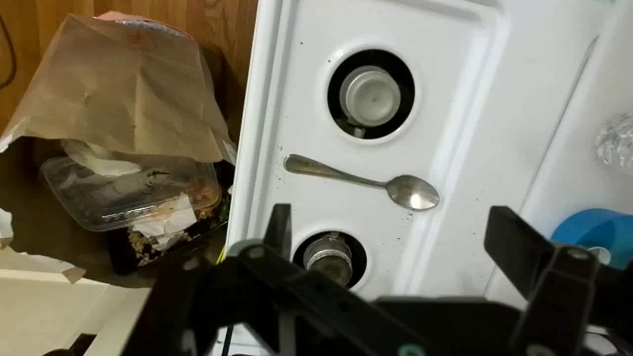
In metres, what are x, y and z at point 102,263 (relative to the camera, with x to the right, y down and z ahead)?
(-0.326, 0.127, 0.545)

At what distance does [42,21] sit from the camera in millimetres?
1178

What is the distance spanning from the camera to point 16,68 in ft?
3.97

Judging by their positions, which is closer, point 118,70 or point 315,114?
point 315,114

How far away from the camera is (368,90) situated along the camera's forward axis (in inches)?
15.65

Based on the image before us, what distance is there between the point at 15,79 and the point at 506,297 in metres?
1.55

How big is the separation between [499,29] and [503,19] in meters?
0.01

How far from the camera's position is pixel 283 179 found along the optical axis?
445 millimetres

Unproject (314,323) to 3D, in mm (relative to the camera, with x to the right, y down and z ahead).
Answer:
(-1, 33, 84)

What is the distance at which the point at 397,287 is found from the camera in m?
0.51

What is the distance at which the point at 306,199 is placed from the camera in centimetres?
45.5

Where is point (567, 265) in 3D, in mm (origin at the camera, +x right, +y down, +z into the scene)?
(74, 26, 108)

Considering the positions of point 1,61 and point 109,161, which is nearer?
point 109,161

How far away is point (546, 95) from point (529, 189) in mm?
113

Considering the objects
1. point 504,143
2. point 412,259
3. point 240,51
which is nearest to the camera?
point 504,143

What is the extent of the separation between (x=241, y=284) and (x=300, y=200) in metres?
0.34

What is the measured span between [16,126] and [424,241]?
528 mm

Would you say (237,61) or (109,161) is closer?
(109,161)

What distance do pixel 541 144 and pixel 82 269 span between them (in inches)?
25.06

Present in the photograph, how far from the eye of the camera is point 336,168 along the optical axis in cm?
44.4

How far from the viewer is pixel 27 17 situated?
1175mm

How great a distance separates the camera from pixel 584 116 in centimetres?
42.4

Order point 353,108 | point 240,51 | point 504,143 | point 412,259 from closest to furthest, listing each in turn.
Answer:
point 353,108 → point 504,143 → point 412,259 → point 240,51
